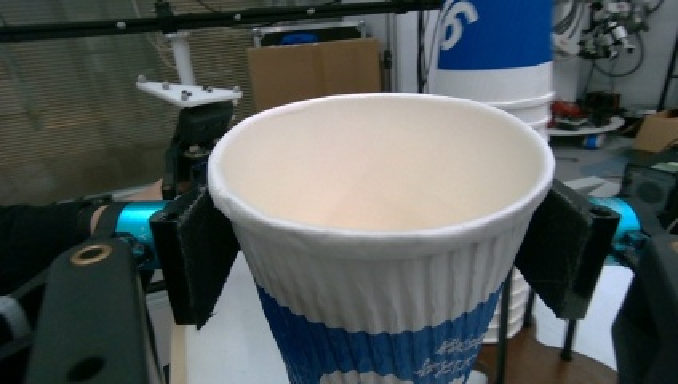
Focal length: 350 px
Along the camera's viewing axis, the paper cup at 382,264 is 0.2 feet out.
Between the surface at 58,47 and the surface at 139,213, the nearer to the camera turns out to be the surface at 139,213.
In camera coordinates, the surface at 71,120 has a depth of 6.8 feet.
